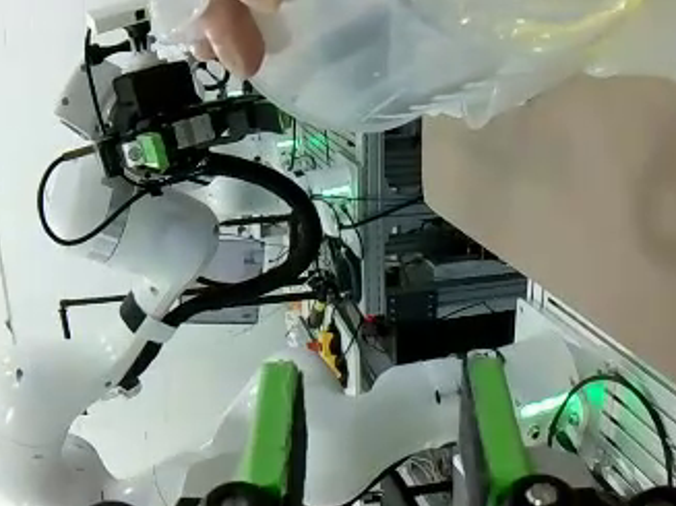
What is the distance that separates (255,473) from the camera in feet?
0.407

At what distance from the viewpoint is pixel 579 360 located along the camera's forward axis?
894mm

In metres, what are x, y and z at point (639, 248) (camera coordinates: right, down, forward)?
(0.234, -0.001, 0.550)

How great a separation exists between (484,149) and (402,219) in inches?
47.50

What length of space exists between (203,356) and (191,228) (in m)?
3.589

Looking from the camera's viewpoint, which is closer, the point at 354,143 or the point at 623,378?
the point at 623,378

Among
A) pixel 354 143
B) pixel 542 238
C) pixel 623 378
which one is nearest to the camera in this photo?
pixel 542 238

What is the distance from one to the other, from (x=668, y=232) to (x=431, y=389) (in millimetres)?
417

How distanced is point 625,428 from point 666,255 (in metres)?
0.369

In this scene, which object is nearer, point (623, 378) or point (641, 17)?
point (641, 17)

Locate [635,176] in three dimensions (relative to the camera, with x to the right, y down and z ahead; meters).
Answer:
(0.231, -0.058, 0.548)

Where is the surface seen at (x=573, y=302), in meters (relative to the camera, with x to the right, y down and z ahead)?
(0.214, 0.047, 0.657)

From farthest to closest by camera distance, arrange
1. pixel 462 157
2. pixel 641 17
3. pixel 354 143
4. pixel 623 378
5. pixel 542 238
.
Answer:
pixel 354 143 > pixel 462 157 > pixel 623 378 > pixel 542 238 > pixel 641 17

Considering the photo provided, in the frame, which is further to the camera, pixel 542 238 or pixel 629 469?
pixel 629 469

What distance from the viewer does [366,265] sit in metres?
1.948

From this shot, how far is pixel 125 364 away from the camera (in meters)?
0.794

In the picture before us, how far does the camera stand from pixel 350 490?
0.817 m

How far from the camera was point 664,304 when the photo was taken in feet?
1.715

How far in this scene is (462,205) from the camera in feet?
2.936

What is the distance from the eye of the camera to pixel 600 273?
0.609 m

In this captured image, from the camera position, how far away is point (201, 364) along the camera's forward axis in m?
4.210

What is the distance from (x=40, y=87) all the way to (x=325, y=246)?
283.2cm

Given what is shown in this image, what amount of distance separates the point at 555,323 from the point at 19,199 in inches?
162.34
